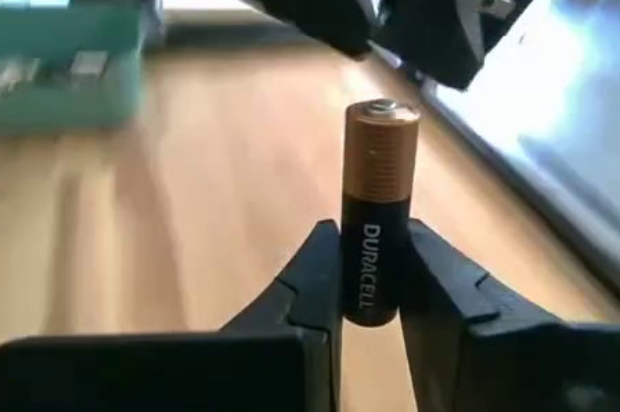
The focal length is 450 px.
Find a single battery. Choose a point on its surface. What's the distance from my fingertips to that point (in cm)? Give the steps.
Where the fingertips would meet: at (370, 239), depth: about 10.9 cm
Single battery: at (375, 213), depth: about 9.1 cm
Ahead = object depth - fingertip depth = 9.1 - 10.9 = -1.8 cm
Right of the fingertips: about -0.1 cm
Down from the fingertips: about -0.8 cm
Straight-line distance = sqrt(ahead^2 + right^2 + down^2) = sqrt((-1.8)^2 + (-0.1)^2 + (-0.8)^2) = 2.0 cm
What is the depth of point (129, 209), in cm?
37.2
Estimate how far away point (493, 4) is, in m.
0.206
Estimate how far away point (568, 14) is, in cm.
371.8
